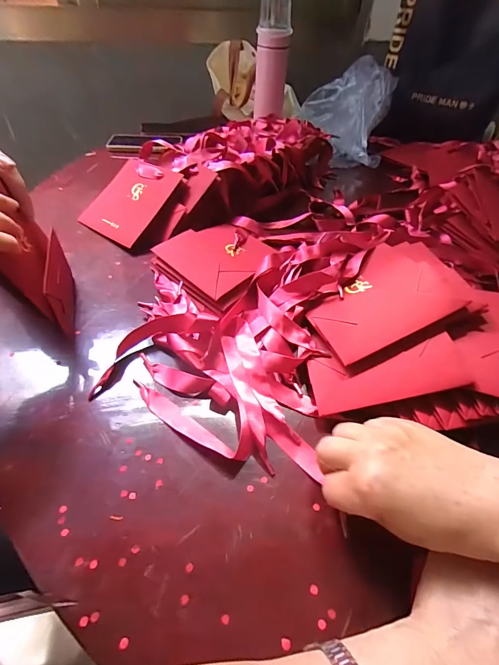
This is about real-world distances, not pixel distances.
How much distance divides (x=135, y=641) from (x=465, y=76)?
1.19 meters

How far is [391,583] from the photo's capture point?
24.3cm

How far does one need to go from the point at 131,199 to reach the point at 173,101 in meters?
0.88

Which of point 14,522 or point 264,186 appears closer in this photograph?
point 14,522

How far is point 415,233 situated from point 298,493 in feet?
1.55

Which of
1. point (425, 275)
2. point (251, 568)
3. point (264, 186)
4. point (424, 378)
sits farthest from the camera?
point (264, 186)

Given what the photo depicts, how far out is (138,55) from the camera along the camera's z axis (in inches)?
43.08

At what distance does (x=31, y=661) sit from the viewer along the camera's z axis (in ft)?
2.83

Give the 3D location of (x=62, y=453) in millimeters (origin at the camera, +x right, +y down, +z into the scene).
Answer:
(-166, 107, 308)

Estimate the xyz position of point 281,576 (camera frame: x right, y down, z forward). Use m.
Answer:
(0.023, 0.175, 0.249)

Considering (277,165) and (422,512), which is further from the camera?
(277,165)

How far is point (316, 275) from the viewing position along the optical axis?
416 mm

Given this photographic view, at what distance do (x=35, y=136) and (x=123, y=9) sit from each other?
1.498ft

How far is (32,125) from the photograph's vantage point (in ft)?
3.38

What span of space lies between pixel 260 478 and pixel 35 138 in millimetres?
1213

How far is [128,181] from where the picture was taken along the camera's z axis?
581 mm

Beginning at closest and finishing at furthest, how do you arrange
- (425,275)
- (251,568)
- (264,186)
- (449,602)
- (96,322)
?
(449,602), (251,568), (425,275), (96,322), (264,186)

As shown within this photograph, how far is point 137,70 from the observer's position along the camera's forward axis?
3.626 feet

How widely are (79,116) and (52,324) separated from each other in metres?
0.98

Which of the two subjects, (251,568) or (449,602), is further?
(251,568)

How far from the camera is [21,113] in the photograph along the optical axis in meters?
1.02

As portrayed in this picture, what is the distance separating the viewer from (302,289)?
0.41 meters

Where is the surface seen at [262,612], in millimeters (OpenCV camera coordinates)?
(9, 189, 235)
